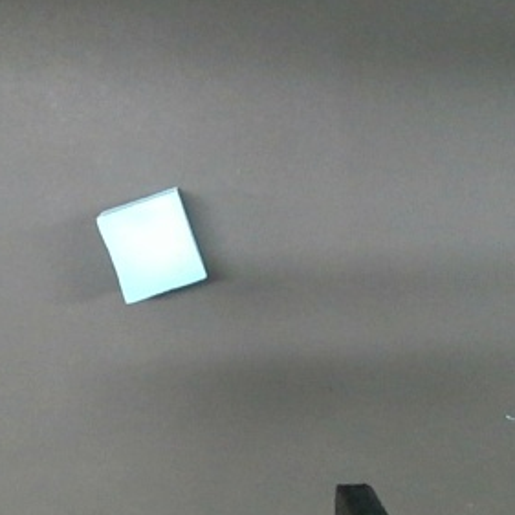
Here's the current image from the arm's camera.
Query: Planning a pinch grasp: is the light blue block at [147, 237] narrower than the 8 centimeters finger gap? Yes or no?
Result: yes
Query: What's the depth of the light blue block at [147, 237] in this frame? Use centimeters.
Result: 47.6
